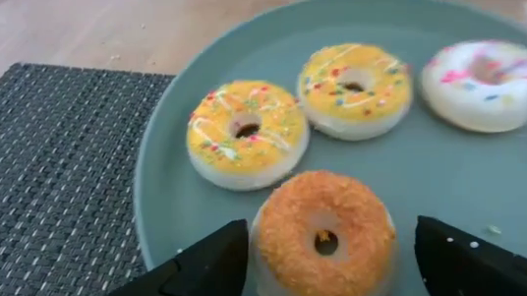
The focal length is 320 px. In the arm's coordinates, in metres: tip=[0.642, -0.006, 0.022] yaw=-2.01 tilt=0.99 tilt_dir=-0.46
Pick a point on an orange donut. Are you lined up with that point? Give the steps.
Orange donut: pixel (324, 240)
Where the gripper would land, going straight down: (329, 226)
Offset right in the picture ≈ -0.002 m
Offset up in the picture ≈ -0.009 m
Picture right, in the arm's axes = (cos(yaw), sin(yaw)) = (cos(-2.01), sin(-2.01)) = (-0.425, -0.905)
Picture up, in the arm's axes = (-sin(yaw), cos(yaw)) = (0.905, -0.425)
Move = offset right * picture right + offset up * picture up = -0.002 * (-0.425, -0.905) + (-0.009) * (0.905, -0.425) = (-0.007, 0.006) m
Target = tip + move = (0.642, -0.006) + (-0.007, 0.006) = (0.635, 0.000) m
Distance to move = sqrt((-0.007)^2 + 0.006^2) = 0.009 m
Lined up (within 0.02 m)? 0.009 < 0.02, so yes
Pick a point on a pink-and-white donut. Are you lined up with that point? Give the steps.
Pink-and-white donut: pixel (484, 84)
Where the gripper would land, going straight down: (329, 226)
Offset right in the picture ≈ 0.065 m
Offset up in the picture ≈ 0.056 m
Picture right, in the arm's axes = (cos(yaw), sin(yaw)) = (cos(-2.01), sin(-2.01)) = (-0.425, -0.905)
Picture up, in the arm's axes = (-sin(yaw), cos(yaw)) = (0.905, -0.425)
Move = offset right * picture right + offset up * picture up = 0.065 * (-0.425, -0.905) + 0.056 * (0.905, -0.425) = (0.023, -0.083) m
Target = tip + move = (0.642, -0.006) + (0.023, -0.083) = (0.665, -0.089) m
Distance to move = sqrt(0.023^2 + (-0.083)^2) = 0.086 m
Lined up (within 0.02 m)? 0.086 >= 0.02, so no
